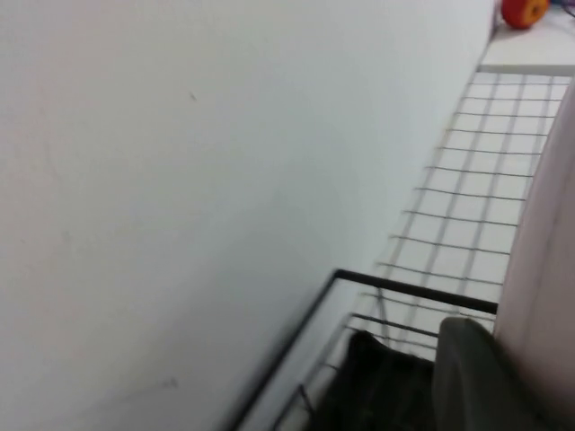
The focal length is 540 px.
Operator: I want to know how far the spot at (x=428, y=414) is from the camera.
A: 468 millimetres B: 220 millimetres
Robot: A
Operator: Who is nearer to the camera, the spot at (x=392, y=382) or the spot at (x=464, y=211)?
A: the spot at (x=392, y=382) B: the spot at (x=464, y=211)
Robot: A
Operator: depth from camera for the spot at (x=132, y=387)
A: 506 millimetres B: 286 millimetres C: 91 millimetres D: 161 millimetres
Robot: B
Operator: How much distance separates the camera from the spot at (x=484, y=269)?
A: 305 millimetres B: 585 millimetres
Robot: B
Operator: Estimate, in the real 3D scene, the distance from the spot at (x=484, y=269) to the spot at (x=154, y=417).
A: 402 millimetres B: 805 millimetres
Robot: A
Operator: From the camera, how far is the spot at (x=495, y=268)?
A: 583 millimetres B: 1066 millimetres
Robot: A
